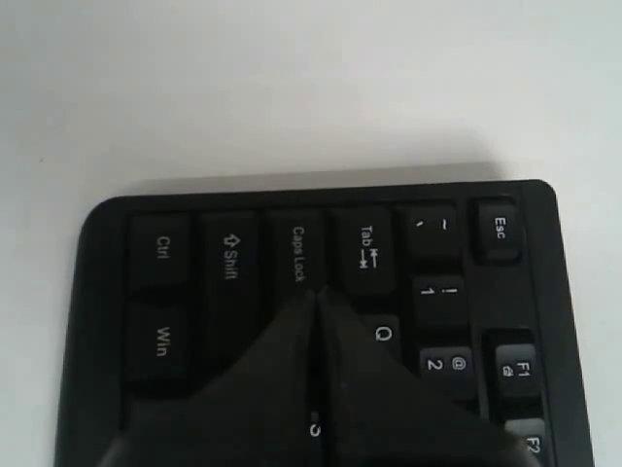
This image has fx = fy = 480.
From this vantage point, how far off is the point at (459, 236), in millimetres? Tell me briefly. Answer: The distance from the camera to the point at (459, 236) is 135 mm.
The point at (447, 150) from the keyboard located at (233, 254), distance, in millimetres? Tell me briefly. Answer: The Euclidean distance from the point at (447, 150) to the keyboard located at (233, 254) measures 79 mm.
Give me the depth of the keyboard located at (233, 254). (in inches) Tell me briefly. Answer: The keyboard located at (233, 254) is at a depth of 5.2 in.
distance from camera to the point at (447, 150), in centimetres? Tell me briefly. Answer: From where the picture was taken, the point at (447, 150) is about 15.9 cm away.
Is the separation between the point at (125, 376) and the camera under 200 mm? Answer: yes
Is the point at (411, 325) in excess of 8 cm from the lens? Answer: yes
